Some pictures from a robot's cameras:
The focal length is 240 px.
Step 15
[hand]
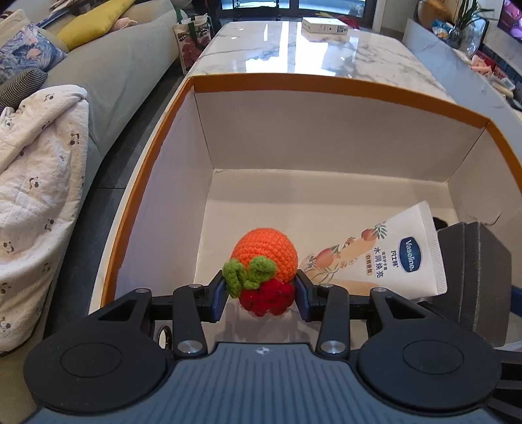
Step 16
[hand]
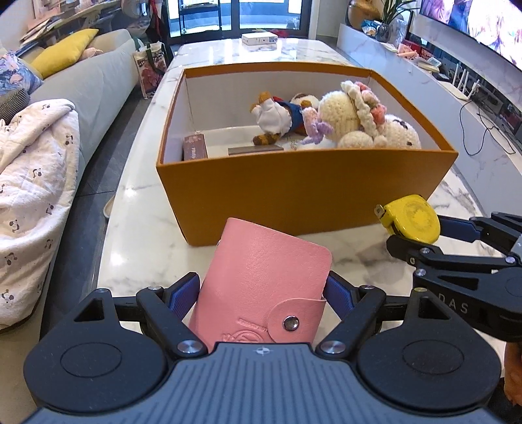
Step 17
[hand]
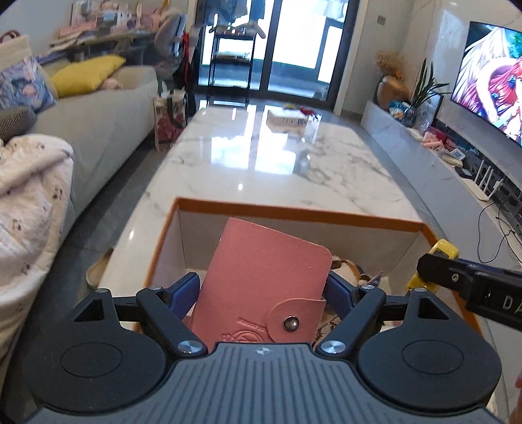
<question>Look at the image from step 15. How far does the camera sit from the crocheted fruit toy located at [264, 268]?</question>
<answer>122 mm</answer>
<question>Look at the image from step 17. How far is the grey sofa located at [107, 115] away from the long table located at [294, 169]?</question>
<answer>804 mm</answer>
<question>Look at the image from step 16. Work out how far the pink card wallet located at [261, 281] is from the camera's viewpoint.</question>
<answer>132 mm</answer>
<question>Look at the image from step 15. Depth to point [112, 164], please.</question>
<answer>810 mm</answer>
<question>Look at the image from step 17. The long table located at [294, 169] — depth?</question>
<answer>530 mm</answer>
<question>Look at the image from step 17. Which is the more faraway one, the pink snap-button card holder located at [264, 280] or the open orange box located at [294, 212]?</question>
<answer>the open orange box</answer>
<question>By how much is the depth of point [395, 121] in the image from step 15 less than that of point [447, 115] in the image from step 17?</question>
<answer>1158 mm</answer>
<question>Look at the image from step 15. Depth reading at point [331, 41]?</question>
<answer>478 mm</answer>
